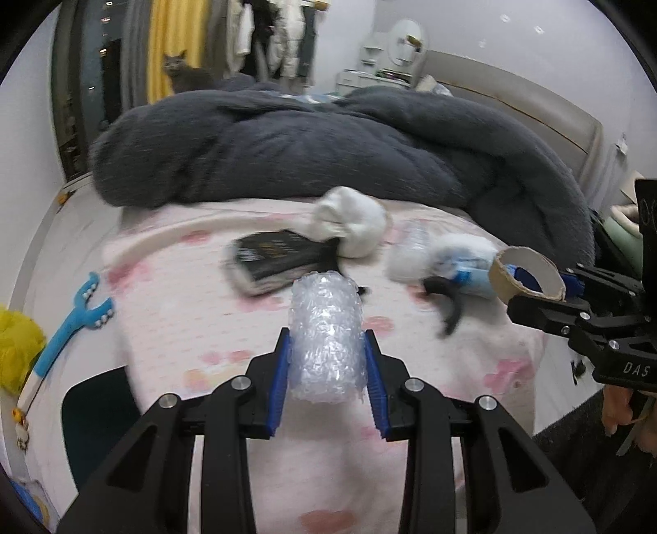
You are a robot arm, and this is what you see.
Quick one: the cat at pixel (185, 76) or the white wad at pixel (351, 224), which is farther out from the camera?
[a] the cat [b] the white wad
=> a
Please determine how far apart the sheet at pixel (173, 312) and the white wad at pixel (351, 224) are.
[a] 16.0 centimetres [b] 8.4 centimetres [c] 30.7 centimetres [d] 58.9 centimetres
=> a
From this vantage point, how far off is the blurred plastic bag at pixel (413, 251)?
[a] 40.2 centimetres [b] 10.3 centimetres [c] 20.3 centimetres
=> c
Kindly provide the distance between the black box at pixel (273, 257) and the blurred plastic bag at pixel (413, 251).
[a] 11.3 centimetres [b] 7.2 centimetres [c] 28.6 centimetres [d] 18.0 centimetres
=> a
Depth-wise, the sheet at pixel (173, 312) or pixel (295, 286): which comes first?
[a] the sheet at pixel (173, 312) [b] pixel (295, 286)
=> b
